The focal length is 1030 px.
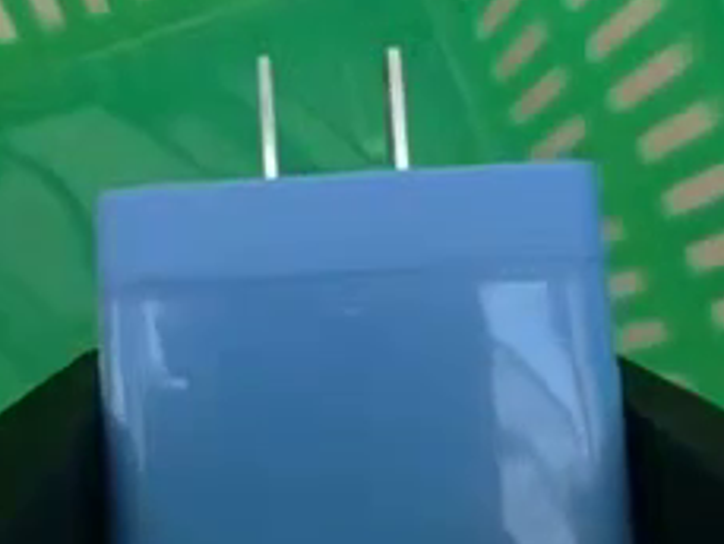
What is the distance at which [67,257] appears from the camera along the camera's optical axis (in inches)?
5.93

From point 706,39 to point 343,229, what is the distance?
49mm

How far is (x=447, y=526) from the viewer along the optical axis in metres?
0.083

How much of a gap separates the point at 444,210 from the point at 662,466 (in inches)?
1.08

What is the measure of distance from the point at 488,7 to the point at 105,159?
62mm

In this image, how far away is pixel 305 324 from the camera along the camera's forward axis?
3.33 inches

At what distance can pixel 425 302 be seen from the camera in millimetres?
85

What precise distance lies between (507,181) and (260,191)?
21 millimetres

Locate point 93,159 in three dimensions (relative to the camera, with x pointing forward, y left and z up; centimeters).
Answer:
(15.3, 4.1, 1.7)

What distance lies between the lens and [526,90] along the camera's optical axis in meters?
0.150

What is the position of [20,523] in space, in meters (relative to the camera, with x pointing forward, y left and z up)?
(0.069, 0.023, -0.017)

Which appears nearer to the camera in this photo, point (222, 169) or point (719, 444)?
point (719, 444)

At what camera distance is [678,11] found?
113mm

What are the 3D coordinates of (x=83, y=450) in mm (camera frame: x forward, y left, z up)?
(84, 23, -15)

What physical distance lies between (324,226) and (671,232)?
0.060 metres

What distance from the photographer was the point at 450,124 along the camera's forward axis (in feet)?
0.528

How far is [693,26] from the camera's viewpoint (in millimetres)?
112

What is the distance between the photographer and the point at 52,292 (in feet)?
0.491

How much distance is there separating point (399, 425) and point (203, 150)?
0.082 meters
